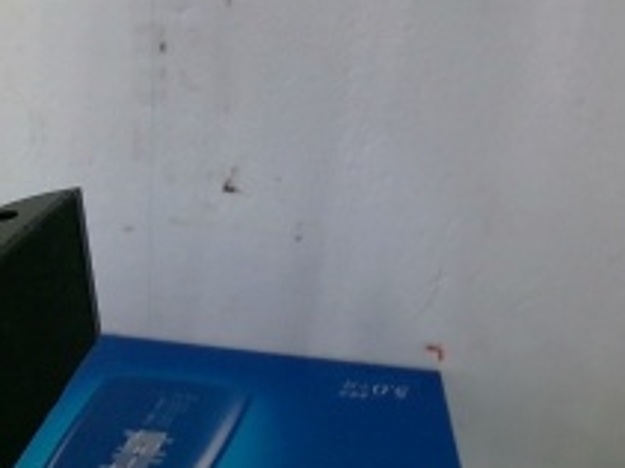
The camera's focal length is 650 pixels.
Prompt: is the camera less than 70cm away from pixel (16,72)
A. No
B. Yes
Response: B. Yes

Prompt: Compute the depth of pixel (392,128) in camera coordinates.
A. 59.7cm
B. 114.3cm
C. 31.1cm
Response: C. 31.1cm

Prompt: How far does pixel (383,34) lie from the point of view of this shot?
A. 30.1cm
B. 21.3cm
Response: A. 30.1cm

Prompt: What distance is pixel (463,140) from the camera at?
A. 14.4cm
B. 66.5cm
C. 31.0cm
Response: C. 31.0cm

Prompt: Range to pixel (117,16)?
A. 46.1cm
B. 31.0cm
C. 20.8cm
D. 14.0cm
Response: B. 31.0cm

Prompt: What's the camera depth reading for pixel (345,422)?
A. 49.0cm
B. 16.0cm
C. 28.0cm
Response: C. 28.0cm

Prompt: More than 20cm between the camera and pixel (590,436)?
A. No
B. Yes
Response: B. Yes

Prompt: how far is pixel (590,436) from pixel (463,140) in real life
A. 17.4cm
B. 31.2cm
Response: A. 17.4cm

